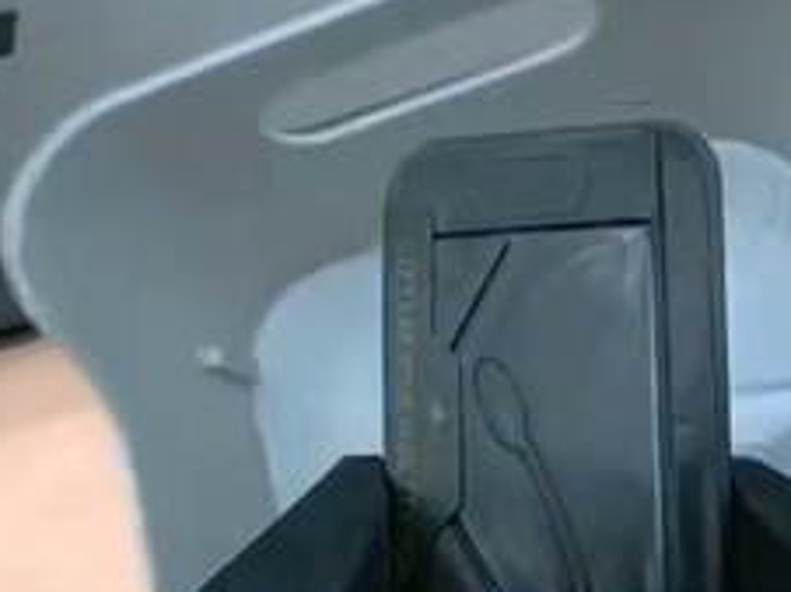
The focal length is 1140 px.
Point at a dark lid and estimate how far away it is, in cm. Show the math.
Pixel: (554, 387)
Endpoints: (387, 457), (730, 450)
Apparent size = √((730 − 387)² + (457 − 450)²) = 343 px
Physical size ≈ 2.9 cm
Distance = focal length × physical size ÷ apparent size = 1140 × 2.9 ÷ 343 = 9.6 cm
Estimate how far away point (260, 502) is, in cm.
22.6
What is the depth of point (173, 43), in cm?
126.3
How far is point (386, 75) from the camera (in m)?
0.185
